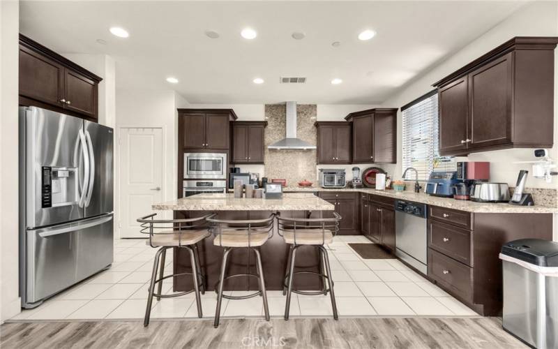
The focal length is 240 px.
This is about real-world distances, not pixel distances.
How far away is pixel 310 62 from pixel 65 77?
2936 mm

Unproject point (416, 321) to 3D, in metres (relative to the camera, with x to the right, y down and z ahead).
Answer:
(1.15, 1.23, 2.01)

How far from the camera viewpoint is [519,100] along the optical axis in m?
2.08

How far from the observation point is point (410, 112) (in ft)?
14.4

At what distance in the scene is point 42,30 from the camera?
105 inches

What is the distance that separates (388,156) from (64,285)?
5.23 m

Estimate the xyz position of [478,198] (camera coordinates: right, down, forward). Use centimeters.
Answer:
(201, 24, 243)

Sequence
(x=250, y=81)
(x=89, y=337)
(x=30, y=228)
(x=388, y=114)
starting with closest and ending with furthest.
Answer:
(x=89, y=337) < (x=30, y=228) < (x=250, y=81) < (x=388, y=114)

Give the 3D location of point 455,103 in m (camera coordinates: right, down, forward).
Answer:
(2.02, -0.81, 2.76)

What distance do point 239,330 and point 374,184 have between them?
13.8 feet

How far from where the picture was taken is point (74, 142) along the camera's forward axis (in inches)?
97.8

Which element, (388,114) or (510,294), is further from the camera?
(388,114)

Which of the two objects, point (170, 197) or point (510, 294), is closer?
point (510, 294)

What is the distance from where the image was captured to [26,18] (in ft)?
8.03

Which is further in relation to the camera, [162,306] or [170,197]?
[170,197]

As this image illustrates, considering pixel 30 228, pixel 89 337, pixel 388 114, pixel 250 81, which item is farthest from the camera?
pixel 388 114

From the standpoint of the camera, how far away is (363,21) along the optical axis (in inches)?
97.4

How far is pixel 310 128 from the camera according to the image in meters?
5.51

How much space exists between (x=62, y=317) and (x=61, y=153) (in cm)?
149

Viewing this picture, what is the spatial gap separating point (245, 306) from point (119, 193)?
3610 millimetres

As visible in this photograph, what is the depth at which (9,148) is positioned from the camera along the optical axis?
2.02 meters

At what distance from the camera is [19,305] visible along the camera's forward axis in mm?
2098

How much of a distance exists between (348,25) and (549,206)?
97.1 inches
